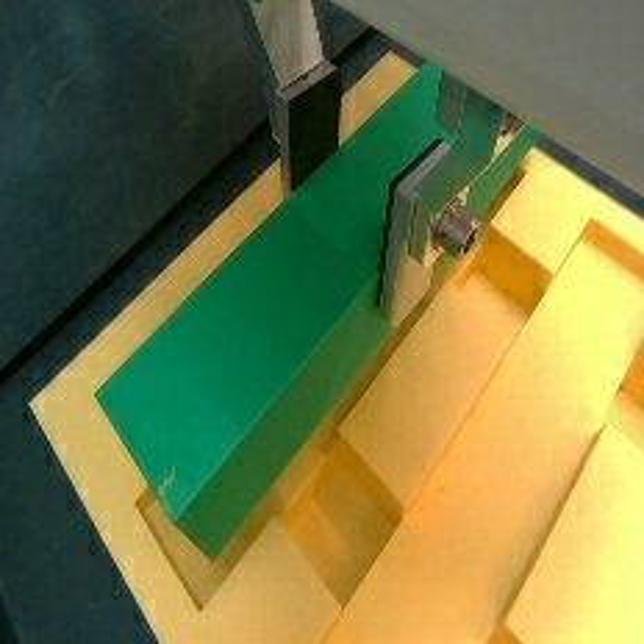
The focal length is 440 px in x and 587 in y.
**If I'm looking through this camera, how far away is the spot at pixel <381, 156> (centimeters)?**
~14.8 cm.

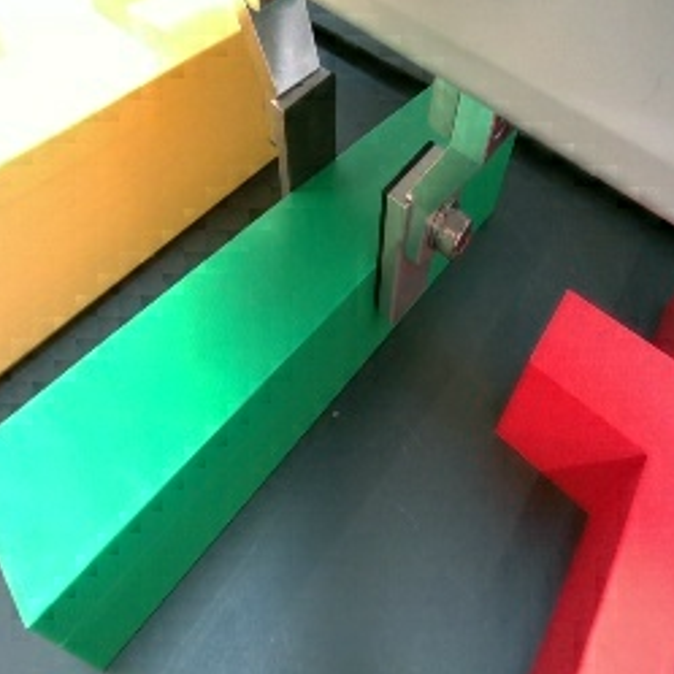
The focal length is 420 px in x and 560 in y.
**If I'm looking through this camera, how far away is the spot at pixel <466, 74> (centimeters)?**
~6.9 cm.

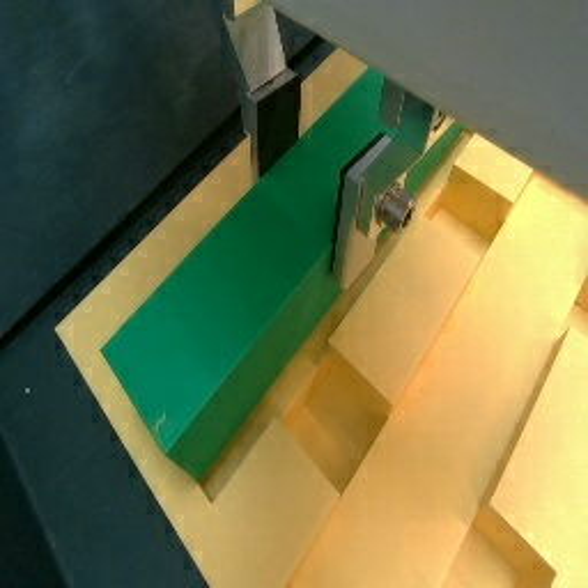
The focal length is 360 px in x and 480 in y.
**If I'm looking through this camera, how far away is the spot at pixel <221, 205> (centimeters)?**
~18.9 cm.

